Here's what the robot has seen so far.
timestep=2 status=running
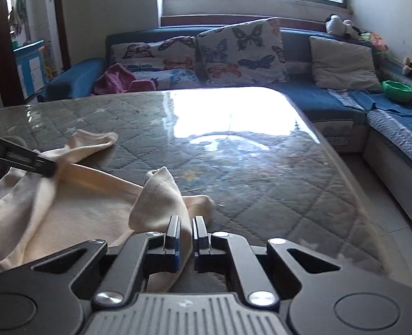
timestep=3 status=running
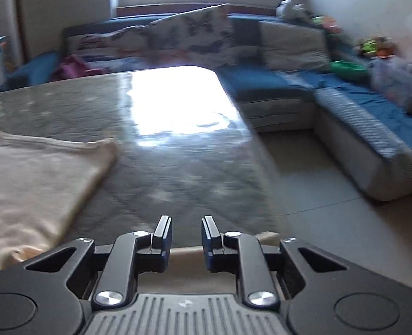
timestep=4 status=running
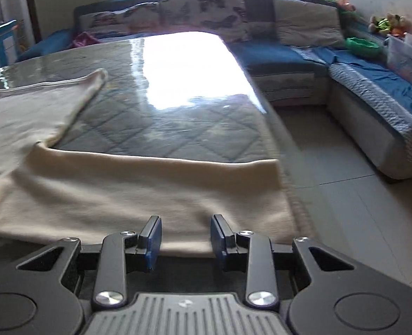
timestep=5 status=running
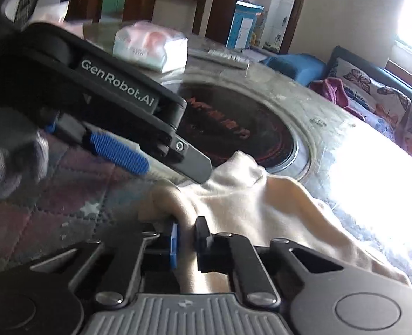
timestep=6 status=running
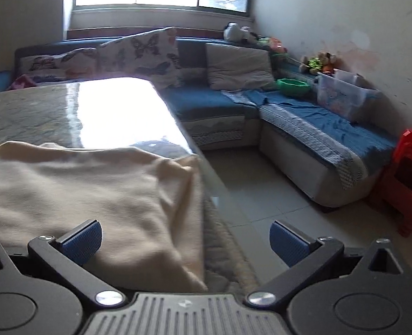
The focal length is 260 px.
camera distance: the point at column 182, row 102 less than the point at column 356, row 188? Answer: No.
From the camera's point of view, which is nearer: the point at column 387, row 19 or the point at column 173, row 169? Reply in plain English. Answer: In the depth comparison of the point at column 387, row 19 and the point at column 173, row 169, the closer one is the point at column 173, row 169.
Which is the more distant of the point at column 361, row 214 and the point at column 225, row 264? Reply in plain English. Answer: Of the point at column 361, row 214 and the point at column 225, row 264, the one sitting further away is the point at column 361, row 214.
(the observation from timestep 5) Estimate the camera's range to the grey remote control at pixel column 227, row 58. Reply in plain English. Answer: Looking through the camera, the grey remote control at pixel column 227, row 58 is about 547 mm away.
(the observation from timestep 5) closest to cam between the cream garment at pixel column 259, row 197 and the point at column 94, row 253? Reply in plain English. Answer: Weighing the cream garment at pixel column 259, row 197 against the point at column 94, row 253 for camera distance, the nearer is the point at column 94, row 253.
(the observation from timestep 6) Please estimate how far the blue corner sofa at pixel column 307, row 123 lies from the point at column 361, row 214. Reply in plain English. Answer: A string stretched from the blue corner sofa at pixel column 307, row 123 to the point at column 361, row 214 would measure 618 mm.
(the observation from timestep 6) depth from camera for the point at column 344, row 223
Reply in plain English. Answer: By my estimate, the point at column 344, row 223 is 1232 mm from the camera.
